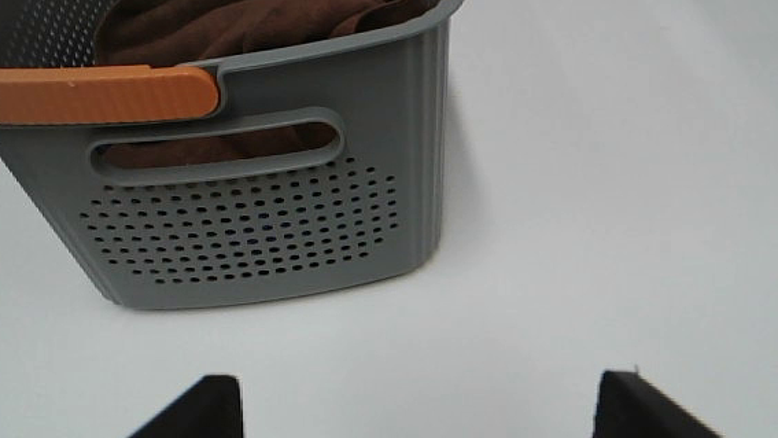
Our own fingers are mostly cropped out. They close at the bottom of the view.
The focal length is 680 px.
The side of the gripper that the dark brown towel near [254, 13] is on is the left.
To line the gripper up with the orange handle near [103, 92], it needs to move 13.0 cm to the left.
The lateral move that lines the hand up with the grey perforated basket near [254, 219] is 8.6 cm to the left.
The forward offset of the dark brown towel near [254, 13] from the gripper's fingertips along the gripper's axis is 34.0 cm.
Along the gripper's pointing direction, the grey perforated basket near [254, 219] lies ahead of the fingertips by 25.5 cm.
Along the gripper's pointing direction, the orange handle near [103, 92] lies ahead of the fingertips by 19.5 cm.
